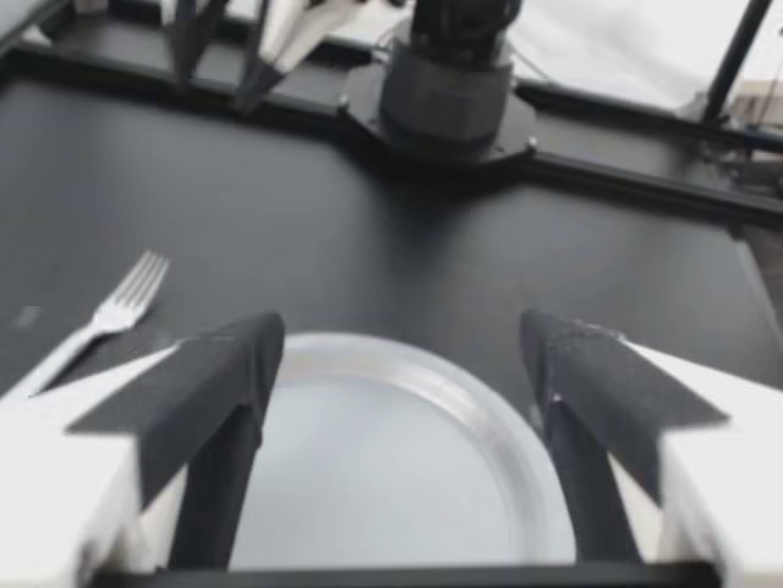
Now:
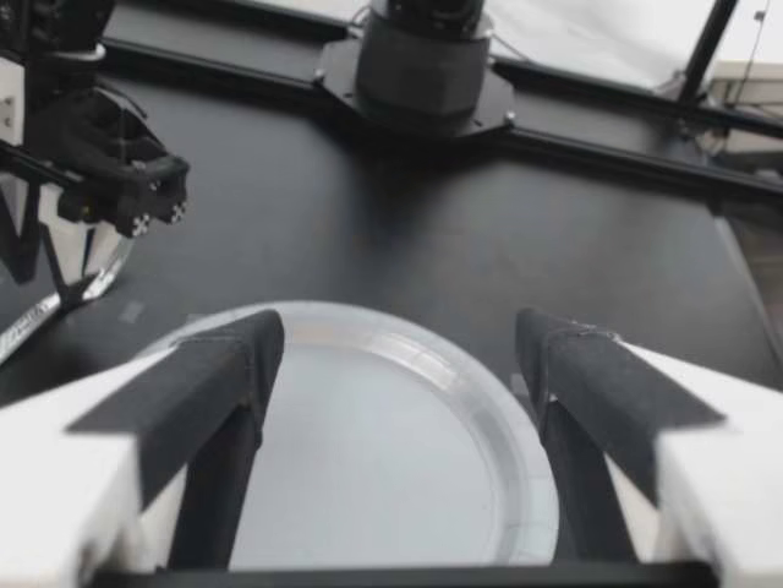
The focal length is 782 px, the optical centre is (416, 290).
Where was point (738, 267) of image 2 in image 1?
[758, 295]
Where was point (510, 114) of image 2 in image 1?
[532, 140]
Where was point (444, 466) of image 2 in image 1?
[461, 498]
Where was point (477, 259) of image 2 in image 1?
[497, 287]
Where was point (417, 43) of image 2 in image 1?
[440, 72]
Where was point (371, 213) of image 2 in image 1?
[393, 242]
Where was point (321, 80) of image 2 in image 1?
[345, 106]
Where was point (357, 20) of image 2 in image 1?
[382, 43]
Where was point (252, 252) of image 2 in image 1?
[277, 282]
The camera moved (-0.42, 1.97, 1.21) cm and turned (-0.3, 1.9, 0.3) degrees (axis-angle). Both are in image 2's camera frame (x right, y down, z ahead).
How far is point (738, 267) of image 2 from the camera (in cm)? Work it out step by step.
In image 1: (758, 295)
Lens distortion: small
Without the rotation = (758, 295) rotated by (0.3, -1.9, -0.3) degrees = (728, 289)
Shift in y = 289 - 267 = 22 px
Pixels from centre = 289 - 290 = -1 px
Depth = (focal length × move down - pixels from centre × move ahead) / shift = (782 × 1.97 - (-1) × 1.21) / 22 = (1540.54 - (-1.21)) / 22 = 1541.75 / 22 = 70.1 cm
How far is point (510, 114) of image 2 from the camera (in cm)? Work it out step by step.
In image 1: (532, 140)
Lens distortion: small
Without the rotation = (532, 140) rotated by (0.3, -1.9, -0.3) degrees = (505, 136)
Shift in y = 136 - 114 = 22 px
Pixels from centre = 136 - 290 = -154 px
Depth = (focal length × move down - pixels from centre × move ahead) / shift = (782 × 1.97 - (-154) × 1.21) / 22 = (1540.54 - (-186.34)) / 22 = 1726.88 / 22 = 78.5 cm
